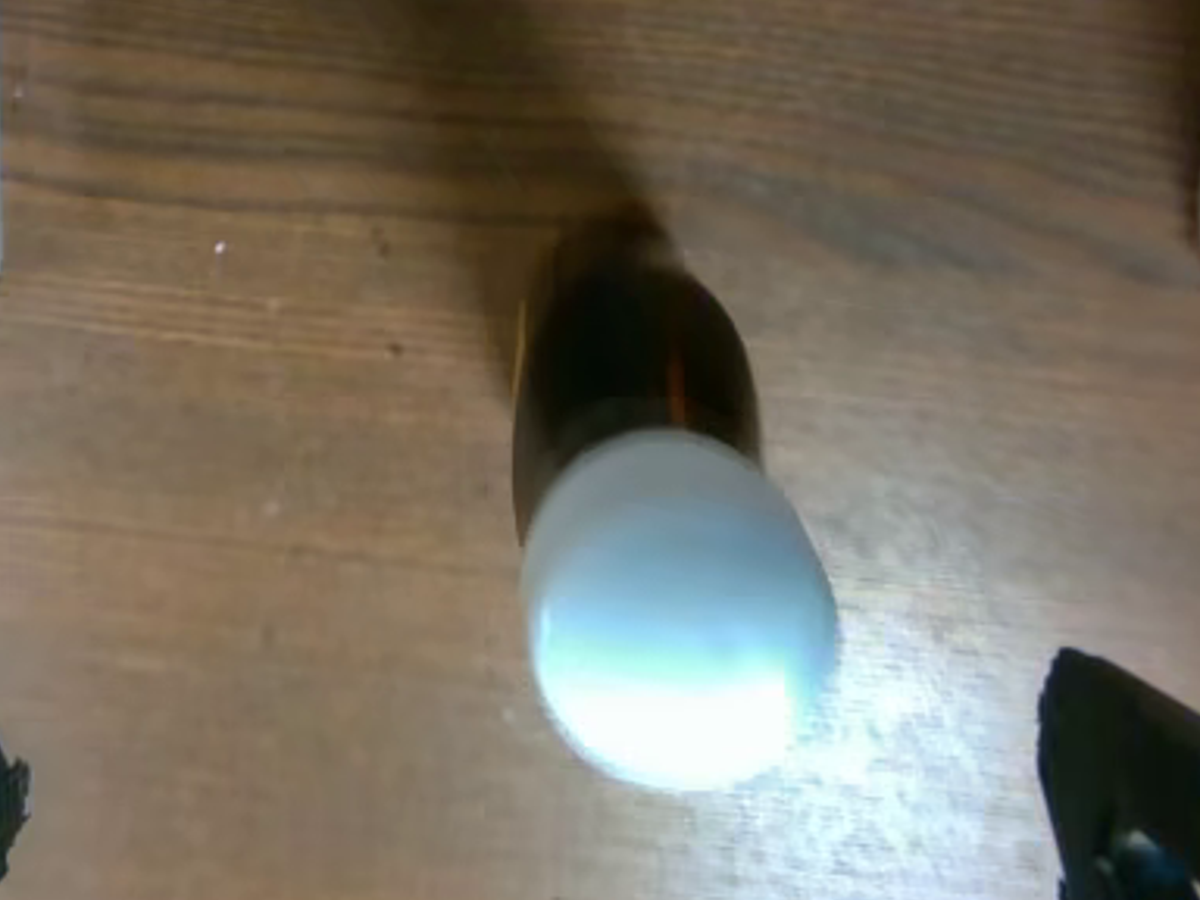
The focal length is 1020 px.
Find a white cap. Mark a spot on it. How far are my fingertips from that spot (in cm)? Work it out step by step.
Where the fingertips would meet: at (473, 728), depth ≈ 9.5 cm
White cap: at (682, 614), depth ≈ 9.2 cm
Ahead = object depth − fingertip depth = 9.2 − 9.5 = -0.3 cm
Right of the fingertips ≈ 1.9 cm
Down from the fingertips ≈ -1.1 cm
Total distance = √(ahead² + right² + down²) = √((-0.3)² + 1.9² + (-1.1)²) = 2.2 cm
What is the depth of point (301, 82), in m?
0.191
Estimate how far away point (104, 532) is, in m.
0.218
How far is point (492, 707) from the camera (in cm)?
22.4
